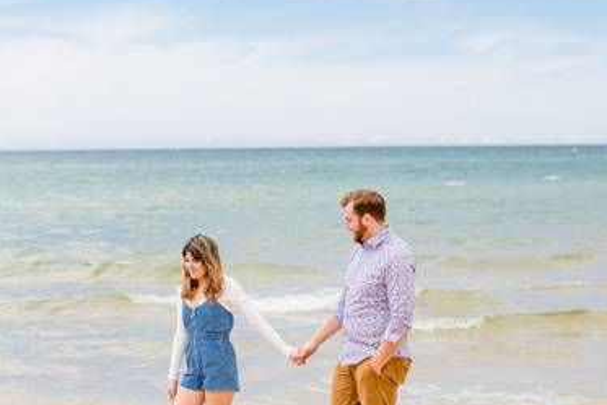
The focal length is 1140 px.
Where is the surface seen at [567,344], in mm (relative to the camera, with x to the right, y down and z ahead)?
(3626, 1955, 15787)

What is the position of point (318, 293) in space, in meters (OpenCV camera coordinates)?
(0.28, 1.74, 21.62)

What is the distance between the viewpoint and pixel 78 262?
26.1 metres

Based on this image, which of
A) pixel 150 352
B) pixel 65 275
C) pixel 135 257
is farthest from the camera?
pixel 135 257

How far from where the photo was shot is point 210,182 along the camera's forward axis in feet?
249

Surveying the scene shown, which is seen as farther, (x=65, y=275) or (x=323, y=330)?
(x=65, y=275)

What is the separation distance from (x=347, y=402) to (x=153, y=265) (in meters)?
19.3

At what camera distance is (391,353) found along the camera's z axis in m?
6.48

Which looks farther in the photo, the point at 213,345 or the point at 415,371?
the point at 415,371

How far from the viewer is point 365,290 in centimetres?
663

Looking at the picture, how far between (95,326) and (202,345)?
34.5 ft

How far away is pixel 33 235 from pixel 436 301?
1828 centimetres

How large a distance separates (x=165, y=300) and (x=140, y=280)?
3.49 metres

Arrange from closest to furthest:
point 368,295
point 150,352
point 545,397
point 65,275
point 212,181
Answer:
1. point 368,295
2. point 545,397
3. point 150,352
4. point 65,275
5. point 212,181

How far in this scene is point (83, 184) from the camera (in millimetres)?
73476

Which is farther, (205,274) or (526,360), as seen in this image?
(526,360)

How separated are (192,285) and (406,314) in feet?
5.14

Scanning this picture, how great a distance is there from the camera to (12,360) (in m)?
14.6

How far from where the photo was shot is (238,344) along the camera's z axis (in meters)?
15.3

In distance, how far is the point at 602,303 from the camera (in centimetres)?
1977

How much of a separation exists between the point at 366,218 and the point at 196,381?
1.71 meters

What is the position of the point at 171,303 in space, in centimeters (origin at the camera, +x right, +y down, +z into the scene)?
(-234, 179, 2007)

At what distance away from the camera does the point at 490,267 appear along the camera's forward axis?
2572 centimetres
